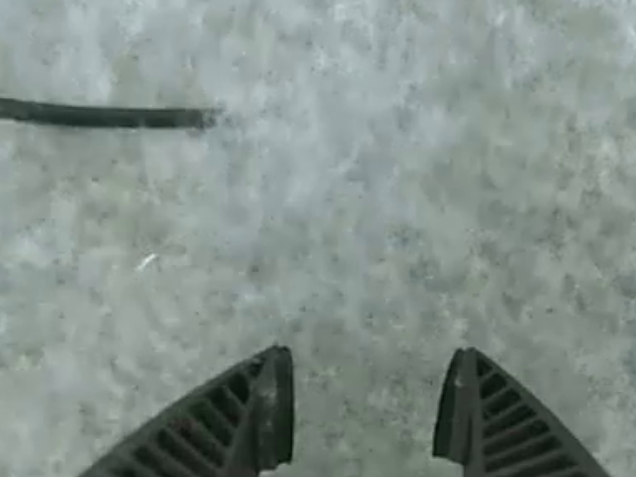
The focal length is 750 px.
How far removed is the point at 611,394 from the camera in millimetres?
147

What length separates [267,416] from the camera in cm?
11.1

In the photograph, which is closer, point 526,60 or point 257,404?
point 257,404

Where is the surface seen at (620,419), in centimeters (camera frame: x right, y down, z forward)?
(6.0, 3.6, 14.6)

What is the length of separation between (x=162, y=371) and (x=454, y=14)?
0.282 ft

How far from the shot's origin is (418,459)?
0.451 feet

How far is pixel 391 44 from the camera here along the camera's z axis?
0.466 feet

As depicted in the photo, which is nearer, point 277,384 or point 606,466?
point 277,384

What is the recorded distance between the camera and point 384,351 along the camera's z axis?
0.452ft

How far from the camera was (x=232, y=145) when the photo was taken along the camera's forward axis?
135 mm

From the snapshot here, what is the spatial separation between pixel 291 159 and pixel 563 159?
0.055 meters

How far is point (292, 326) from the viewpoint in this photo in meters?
0.135

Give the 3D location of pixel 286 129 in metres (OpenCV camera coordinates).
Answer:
(-0.006, -0.020, 0.137)

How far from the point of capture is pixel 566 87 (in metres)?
0.149

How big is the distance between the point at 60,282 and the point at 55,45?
1.58 inches

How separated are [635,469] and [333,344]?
6.6 cm

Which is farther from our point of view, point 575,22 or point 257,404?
point 575,22

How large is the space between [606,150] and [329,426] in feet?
0.254

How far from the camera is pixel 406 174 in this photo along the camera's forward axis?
141 mm

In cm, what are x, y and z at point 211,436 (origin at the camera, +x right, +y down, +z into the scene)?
(-1.5, 2.7, 10.3)

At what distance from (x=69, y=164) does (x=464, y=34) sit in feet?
0.253
